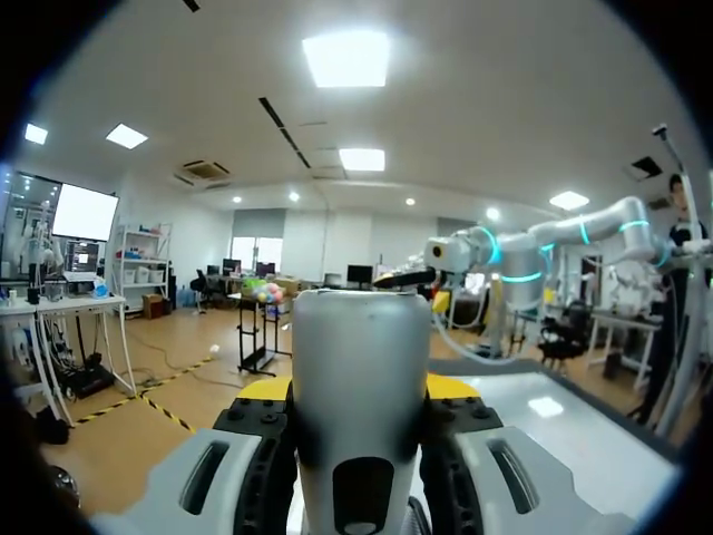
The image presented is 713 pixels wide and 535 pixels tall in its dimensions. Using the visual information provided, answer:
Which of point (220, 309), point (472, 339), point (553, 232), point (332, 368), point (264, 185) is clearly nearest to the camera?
point (332, 368)

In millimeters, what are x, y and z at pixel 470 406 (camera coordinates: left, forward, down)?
(-41, 72, 49)

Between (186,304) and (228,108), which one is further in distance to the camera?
(186,304)

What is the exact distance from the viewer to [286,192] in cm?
417.8

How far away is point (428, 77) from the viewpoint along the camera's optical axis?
1365mm

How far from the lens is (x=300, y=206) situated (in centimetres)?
491.2

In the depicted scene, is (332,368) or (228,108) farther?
(228,108)

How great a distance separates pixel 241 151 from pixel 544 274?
3.506 meters

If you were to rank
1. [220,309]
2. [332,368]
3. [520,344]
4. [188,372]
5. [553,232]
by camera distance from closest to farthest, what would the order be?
[332,368]
[553,232]
[188,372]
[520,344]
[220,309]

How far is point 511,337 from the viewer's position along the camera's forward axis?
217.5 centimetres

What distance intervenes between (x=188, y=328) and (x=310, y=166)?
3.126m

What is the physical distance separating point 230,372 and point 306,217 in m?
3.737

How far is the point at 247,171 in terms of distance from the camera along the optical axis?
10.935 feet

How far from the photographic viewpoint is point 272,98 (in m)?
1.664

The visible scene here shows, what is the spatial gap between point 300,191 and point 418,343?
4534mm

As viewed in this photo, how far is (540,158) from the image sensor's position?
208.6cm

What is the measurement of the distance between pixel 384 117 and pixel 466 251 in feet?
7.369

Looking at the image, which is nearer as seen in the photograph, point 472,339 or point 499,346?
point 499,346

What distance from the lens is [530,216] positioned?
3.864m

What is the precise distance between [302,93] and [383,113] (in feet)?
2.745

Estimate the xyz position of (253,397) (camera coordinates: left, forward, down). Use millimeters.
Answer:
(44, 79, 49)

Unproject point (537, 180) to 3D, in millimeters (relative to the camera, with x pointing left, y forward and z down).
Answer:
(-2694, 2665, -1471)

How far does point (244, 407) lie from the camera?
72 millimetres
